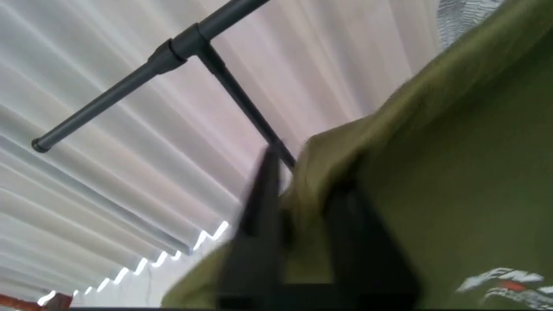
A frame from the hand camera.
Q1. Tell me how far into the scene the point at (47,100) sits, measured from the camera. Measure in cm. Leave out the unit.
A1. 95

Q2. hey which is further back, the point at (240,35) or the point at (172,161)
A2. point at (172,161)

Q3. I'm wondering how far the point at (95,74) is from the point at (55,261). Measure in cm. Leave out the unit.
A3. 138

Q4. How far is the point at (172,161) located from the point at (35,197)? Measure in cm. Leave out the unit.
A4. 69

